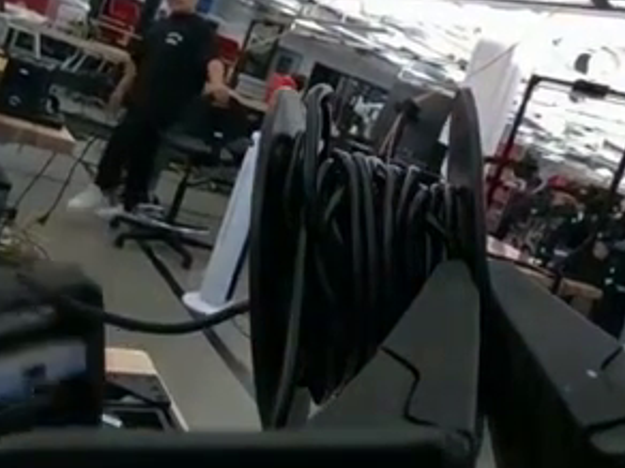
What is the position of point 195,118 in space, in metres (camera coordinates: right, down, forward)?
(-0.614, -0.633, 3.818)

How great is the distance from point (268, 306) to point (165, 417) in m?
0.646

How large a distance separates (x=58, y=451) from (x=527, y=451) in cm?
5.5

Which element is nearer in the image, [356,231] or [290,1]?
[356,231]

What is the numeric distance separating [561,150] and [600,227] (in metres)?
0.581

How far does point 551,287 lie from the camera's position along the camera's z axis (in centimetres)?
316.0

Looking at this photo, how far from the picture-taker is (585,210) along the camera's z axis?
3456 millimetres

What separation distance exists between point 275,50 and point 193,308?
102.83 inches

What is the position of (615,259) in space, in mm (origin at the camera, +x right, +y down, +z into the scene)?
(1587, 138, 3449)

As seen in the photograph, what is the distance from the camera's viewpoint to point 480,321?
85mm

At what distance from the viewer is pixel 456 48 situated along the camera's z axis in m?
4.975

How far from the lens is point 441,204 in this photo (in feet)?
0.388

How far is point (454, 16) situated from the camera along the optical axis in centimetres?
493.9

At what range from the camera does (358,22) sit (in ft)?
17.183

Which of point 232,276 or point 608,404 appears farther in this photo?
point 232,276

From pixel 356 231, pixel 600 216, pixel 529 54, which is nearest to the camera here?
pixel 356 231

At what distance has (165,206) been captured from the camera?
13.459 feet
